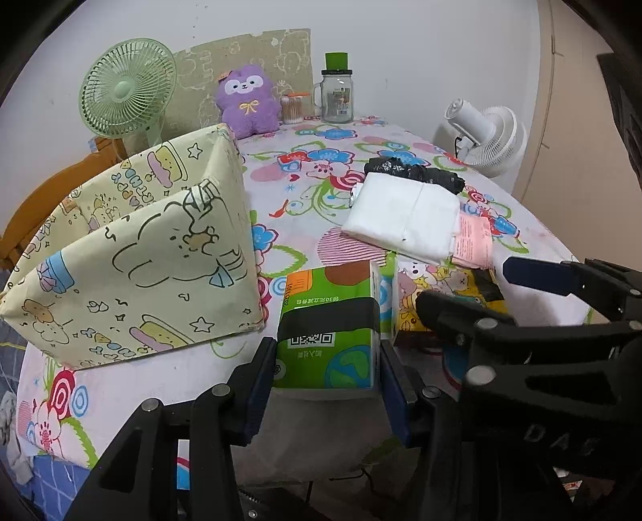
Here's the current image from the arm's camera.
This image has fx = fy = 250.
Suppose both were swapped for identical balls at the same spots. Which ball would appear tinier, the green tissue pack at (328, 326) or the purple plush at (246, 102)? the purple plush
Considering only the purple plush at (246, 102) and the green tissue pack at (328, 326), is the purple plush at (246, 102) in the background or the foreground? the background
